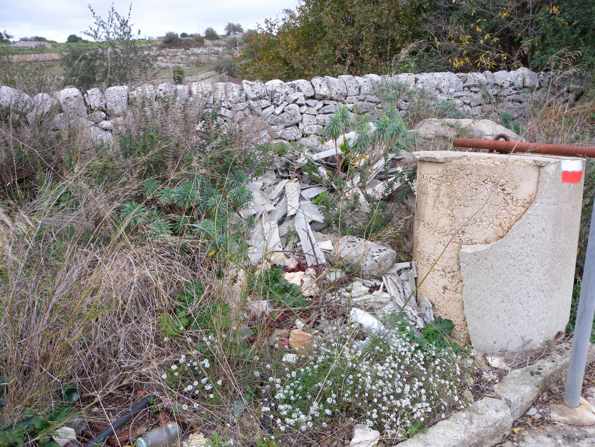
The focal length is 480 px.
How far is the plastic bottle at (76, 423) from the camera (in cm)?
207.1
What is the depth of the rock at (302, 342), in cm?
262.0
